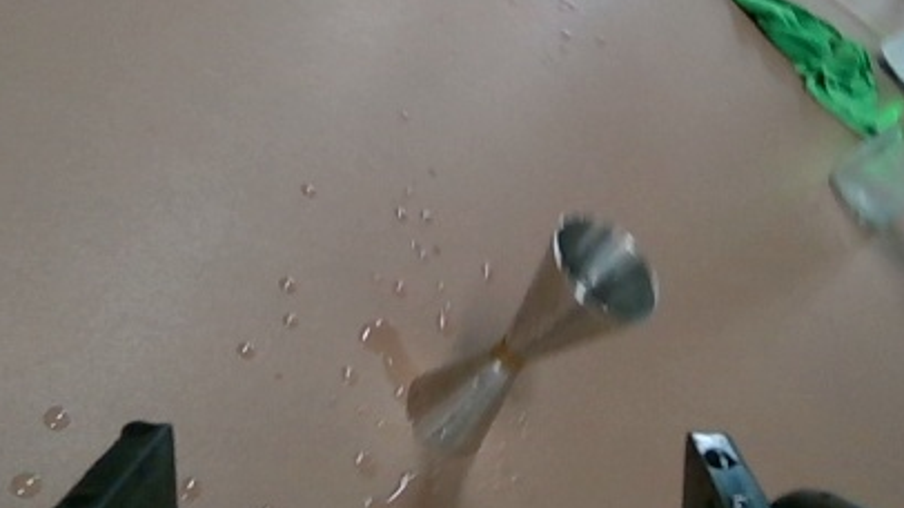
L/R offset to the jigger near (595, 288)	Right by 51 millimetres
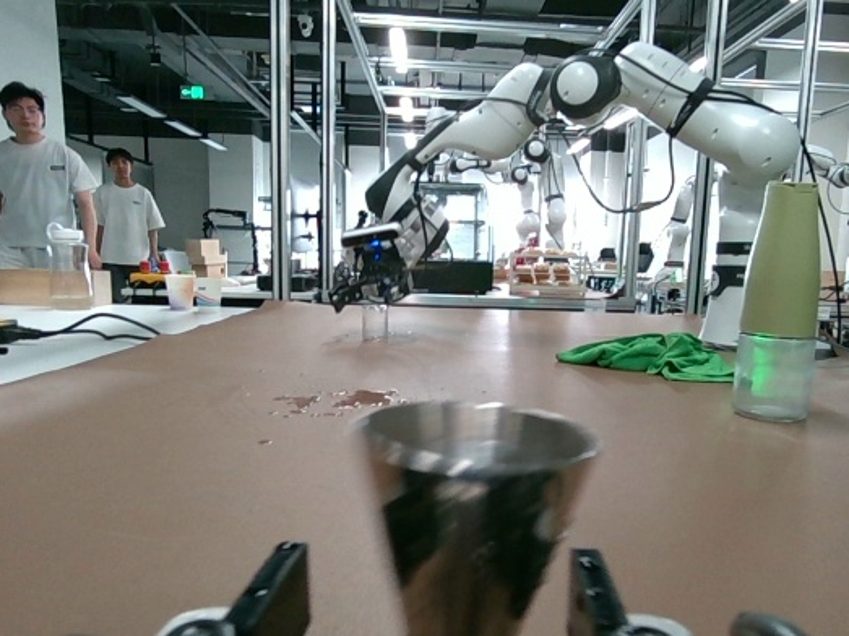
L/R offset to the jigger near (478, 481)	Right by 11 millimetres
